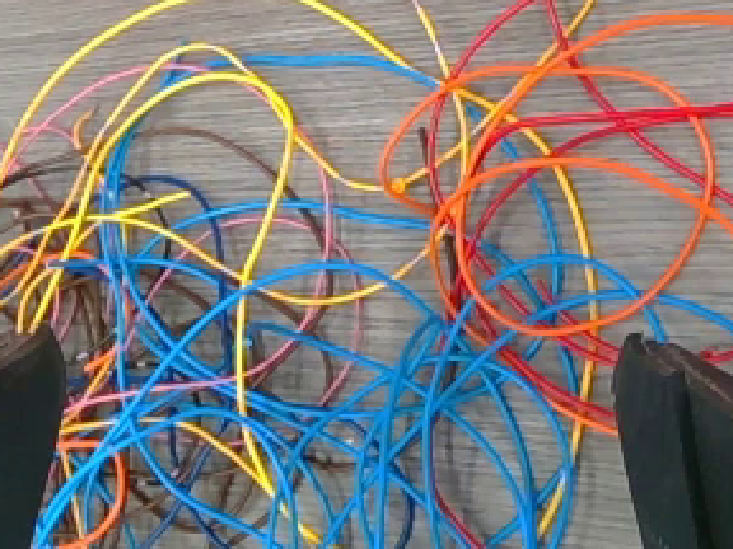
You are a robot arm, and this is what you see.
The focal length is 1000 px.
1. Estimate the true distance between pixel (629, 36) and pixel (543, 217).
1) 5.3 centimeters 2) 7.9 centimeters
1
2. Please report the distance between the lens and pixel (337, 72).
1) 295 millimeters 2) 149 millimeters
1
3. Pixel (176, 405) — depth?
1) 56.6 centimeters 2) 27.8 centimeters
2
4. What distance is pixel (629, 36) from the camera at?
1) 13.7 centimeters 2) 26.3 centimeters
2
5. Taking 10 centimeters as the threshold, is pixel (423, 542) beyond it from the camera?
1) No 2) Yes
2
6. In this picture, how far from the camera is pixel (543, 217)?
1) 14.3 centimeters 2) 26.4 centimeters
2
